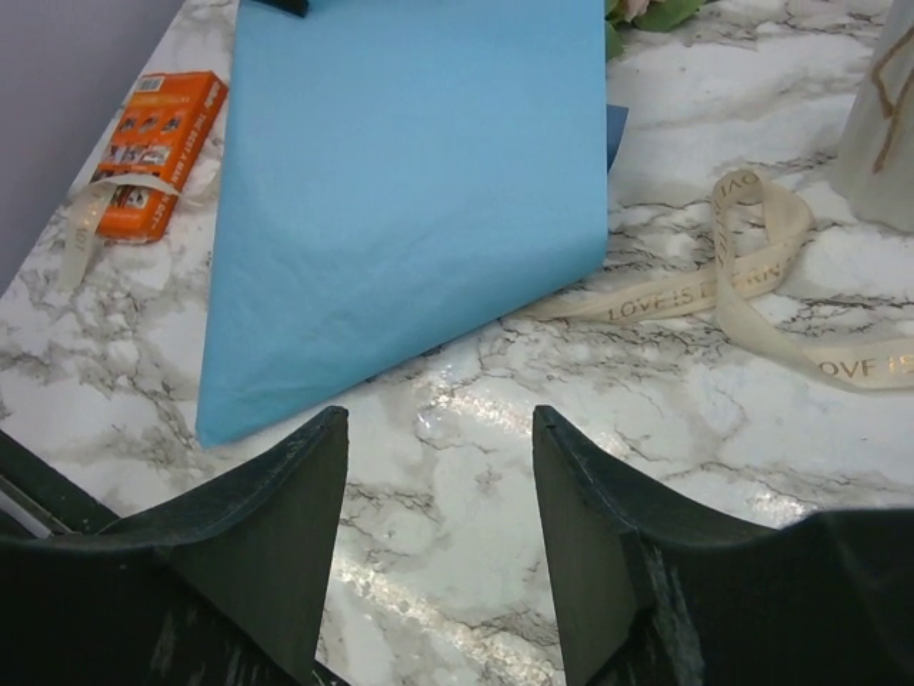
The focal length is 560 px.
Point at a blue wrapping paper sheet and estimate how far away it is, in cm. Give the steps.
Pixel: (414, 165)
Edge pixels: (217, 222), (606, 222)
Apparent size = 606 - 217 = 389 px
Physical size: about 25.0 cm
Distance from the camera = focal length * physical size / apparent size = 560 * 25.0 / 389 = 36.0 cm
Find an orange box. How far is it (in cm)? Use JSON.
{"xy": [173, 107], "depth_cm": 54.0}
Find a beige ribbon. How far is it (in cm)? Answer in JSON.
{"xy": [721, 286], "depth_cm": 32.8}
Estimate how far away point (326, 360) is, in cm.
36.7
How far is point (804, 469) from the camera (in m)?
0.29
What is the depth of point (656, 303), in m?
0.34
